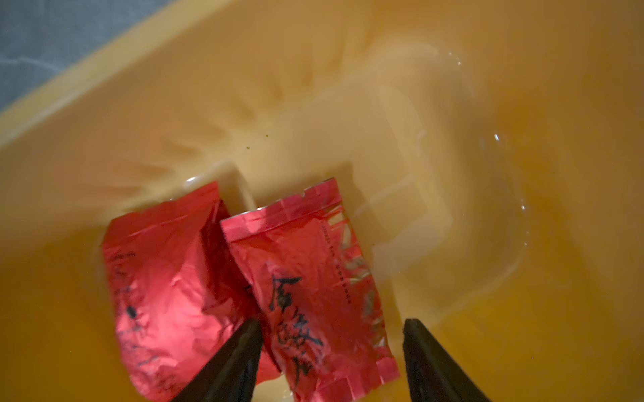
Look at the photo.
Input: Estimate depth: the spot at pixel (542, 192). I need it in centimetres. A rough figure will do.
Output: The spot at pixel (542, 192) sits about 10 centimetres away.
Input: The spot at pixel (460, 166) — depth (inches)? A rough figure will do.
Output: Somewhere near 5 inches.
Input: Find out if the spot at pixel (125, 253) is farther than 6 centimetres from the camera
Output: Yep
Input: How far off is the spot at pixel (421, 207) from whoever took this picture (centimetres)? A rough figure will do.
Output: The spot at pixel (421, 207) sits about 13 centimetres away.
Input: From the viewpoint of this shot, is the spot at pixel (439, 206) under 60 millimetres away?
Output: Nope
